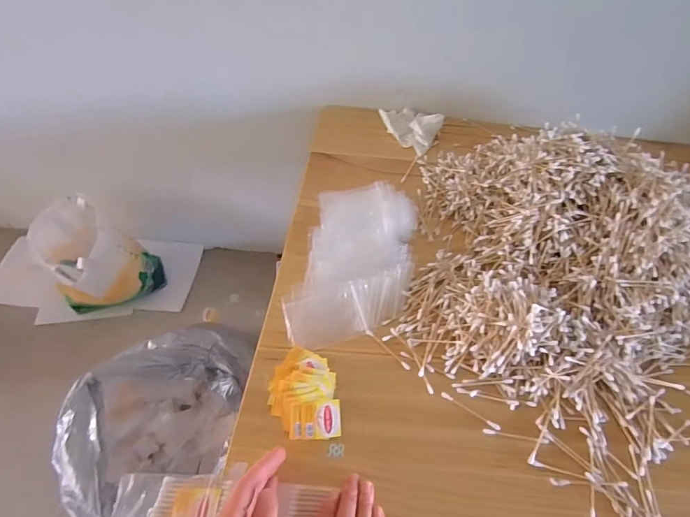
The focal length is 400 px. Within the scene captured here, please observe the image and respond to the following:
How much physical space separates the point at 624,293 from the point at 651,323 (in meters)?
0.060

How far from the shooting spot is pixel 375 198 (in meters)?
0.639

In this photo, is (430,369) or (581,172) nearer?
(430,369)

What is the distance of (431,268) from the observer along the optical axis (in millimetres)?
582

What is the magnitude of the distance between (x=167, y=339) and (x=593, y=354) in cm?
100.9

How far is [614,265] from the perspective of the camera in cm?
53.0

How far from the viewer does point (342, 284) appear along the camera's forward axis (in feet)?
1.842

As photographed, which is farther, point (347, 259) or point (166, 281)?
point (166, 281)

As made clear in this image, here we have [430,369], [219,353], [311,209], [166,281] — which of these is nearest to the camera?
[430,369]

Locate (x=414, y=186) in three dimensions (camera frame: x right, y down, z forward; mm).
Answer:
(127, -131, 706)

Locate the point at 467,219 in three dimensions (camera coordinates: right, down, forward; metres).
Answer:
(0.203, -0.066, 0.640)

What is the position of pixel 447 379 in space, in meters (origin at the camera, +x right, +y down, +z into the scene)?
(0.133, 0.154, 0.499)

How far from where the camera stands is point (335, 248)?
0.586 metres

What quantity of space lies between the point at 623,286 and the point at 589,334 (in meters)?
0.089

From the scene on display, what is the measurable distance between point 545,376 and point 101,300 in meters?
1.313

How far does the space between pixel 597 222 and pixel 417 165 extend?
1.047 ft

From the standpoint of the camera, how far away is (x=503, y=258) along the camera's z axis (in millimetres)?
583

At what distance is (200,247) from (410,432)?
4.167ft

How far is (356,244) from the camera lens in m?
0.586

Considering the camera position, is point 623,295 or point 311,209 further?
point 311,209

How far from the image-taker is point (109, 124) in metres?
1.977

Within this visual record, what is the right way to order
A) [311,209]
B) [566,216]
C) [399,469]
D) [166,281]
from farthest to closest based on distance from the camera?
[166,281]
[311,209]
[566,216]
[399,469]

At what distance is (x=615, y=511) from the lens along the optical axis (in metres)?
0.412
